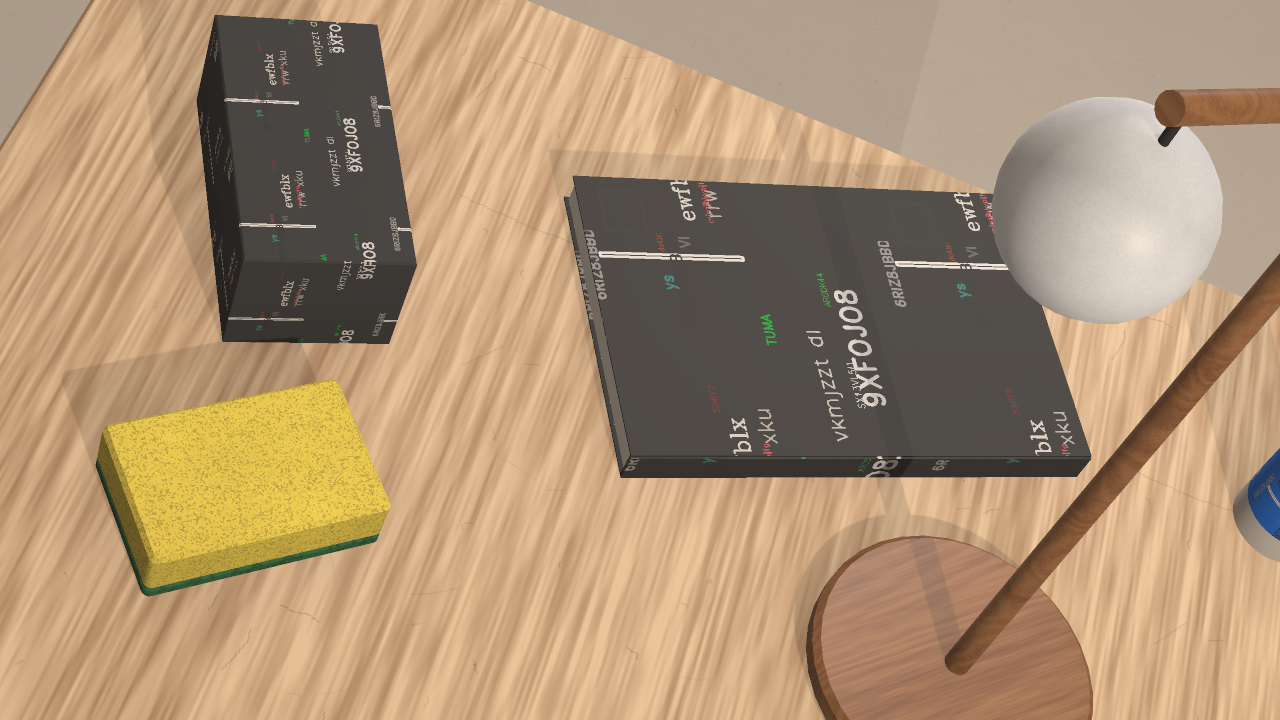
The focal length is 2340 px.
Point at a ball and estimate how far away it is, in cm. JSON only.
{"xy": [1106, 211], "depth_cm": 65.7}
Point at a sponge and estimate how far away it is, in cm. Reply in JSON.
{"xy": [240, 486], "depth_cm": 95.8}
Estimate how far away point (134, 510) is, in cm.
93.9
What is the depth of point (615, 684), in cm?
99.0
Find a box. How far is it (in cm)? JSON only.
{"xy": [303, 182], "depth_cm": 101.7}
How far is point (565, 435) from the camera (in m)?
1.057
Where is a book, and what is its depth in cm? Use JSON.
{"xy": [815, 334], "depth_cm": 111.1}
